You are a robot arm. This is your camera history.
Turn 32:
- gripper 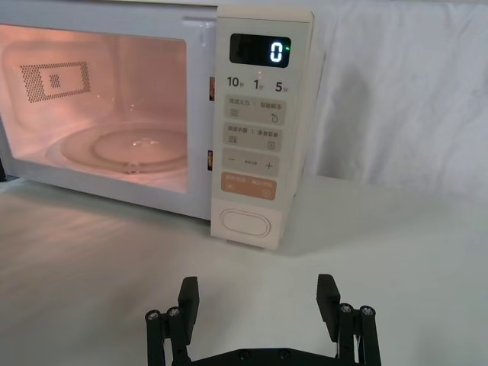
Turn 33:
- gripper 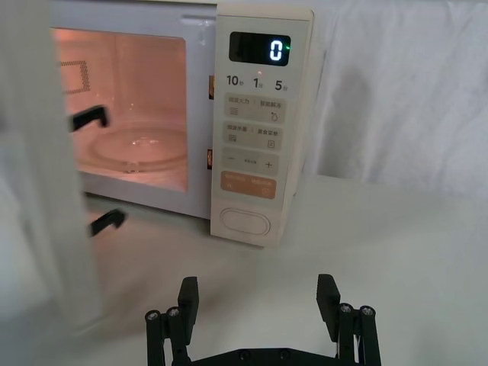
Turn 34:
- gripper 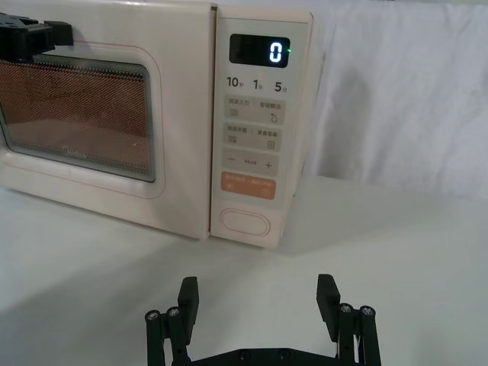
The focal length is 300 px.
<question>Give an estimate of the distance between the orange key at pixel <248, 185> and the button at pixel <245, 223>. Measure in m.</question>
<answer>They're about 0.047 metres apart.</answer>
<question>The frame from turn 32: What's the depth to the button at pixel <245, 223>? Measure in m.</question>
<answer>Estimated at 0.336 metres.</answer>
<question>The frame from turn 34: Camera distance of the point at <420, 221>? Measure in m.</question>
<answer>0.450 metres, roughly.</answer>
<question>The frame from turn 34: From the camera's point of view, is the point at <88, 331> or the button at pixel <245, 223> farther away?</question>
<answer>The button at pixel <245, 223> lies farther out.</answer>
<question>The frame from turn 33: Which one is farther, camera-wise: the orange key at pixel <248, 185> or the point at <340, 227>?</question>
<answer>The point at <340, 227>, it's more distant.</answer>
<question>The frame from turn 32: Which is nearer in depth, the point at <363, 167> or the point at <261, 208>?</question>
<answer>The closer one is the point at <261, 208>.</answer>
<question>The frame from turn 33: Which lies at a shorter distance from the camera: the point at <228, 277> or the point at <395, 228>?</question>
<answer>I'd say the point at <228, 277>.</answer>
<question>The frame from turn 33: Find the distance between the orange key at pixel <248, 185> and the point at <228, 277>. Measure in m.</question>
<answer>Somewhere around 0.099 metres.</answer>
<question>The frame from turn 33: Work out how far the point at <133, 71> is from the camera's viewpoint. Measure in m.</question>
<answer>Maybe 0.620 metres.</answer>
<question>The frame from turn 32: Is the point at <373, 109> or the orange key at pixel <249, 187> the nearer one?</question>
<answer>The orange key at pixel <249, 187> is closer to the camera.</answer>
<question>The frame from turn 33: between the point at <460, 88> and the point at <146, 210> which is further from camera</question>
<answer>The point at <460, 88> is the more distant one.</answer>
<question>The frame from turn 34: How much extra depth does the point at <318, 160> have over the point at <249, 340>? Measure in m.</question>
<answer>The point at <318, 160> sits 0.399 metres further back.</answer>
